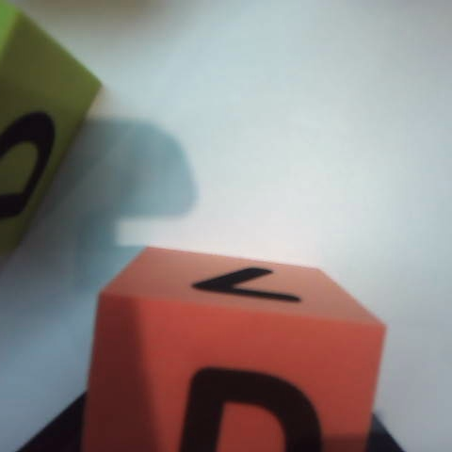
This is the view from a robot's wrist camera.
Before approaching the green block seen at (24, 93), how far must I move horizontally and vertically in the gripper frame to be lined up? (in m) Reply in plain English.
The sideways and vertical offset from the gripper's axis to the green block seen at (24, 93) is 0.033 m left and 0.063 m up.
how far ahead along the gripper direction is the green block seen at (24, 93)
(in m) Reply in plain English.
The fingertips would draw even with the green block seen at (24, 93) after a forward move of 0.012 m.
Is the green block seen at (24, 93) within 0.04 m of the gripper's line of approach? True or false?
False.
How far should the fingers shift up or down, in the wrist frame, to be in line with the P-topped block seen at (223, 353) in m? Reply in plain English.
On the wrist cam picture, the P-topped block seen at (223, 353) is away from where the fingers aim, vertically, by 0.026 m up.
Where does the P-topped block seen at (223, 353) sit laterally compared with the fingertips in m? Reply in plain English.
Taken left-right from the claw, the P-topped block seen at (223, 353) is located 0.003 m right.
